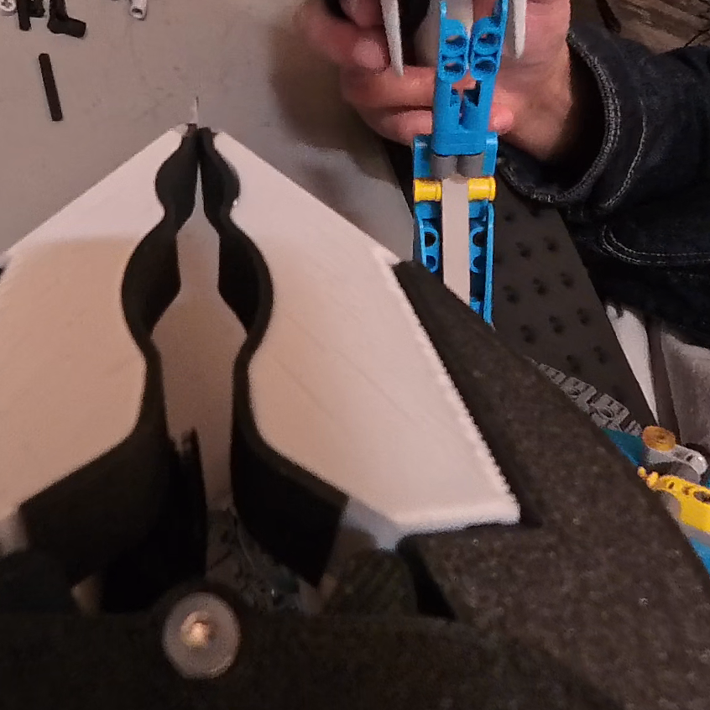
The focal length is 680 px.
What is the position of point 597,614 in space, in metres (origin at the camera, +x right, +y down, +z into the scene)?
(0.019, 0.020, 0.069)

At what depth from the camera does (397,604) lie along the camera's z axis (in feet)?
0.213

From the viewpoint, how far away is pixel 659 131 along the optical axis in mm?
432

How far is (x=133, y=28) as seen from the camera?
0.921 ft

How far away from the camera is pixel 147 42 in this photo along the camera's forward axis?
285 mm

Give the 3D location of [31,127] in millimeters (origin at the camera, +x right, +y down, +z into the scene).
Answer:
(-129, -90, 238)

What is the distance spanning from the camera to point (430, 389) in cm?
8.3

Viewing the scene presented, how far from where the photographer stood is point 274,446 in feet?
0.244

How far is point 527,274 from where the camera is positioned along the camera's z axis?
0.396 metres

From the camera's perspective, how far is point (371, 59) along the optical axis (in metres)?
0.245

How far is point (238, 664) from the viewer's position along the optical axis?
2.23 inches

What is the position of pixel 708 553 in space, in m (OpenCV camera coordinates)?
(0.083, 0.044, 0.209)
